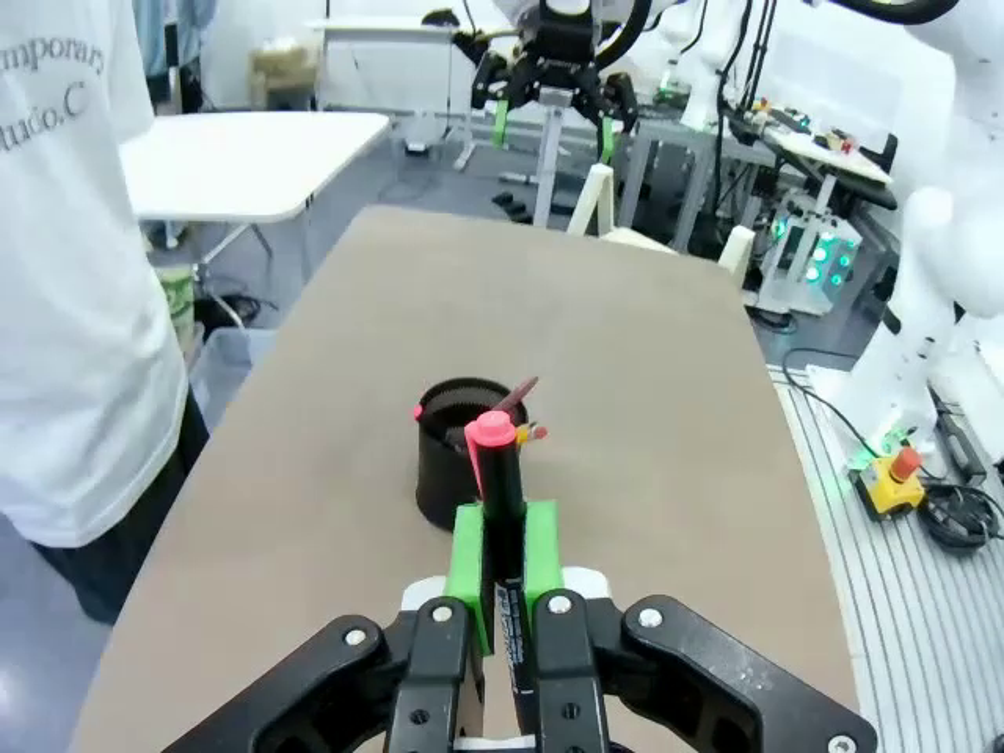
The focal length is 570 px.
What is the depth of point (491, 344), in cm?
64.9
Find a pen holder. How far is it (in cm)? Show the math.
Pixel: (451, 403)
Endpoints: (426, 516), (468, 378)
Apparent size = sqrt((468 - 426)^2 + (516 - 378)^2) = 144 px
Physical size ≈ 11.9 cm
Distance = focal length * physical size / apparent size = 570 * 11.9 / 144 = 47.1 cm
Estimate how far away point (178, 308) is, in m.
1.620
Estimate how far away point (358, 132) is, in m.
1.174
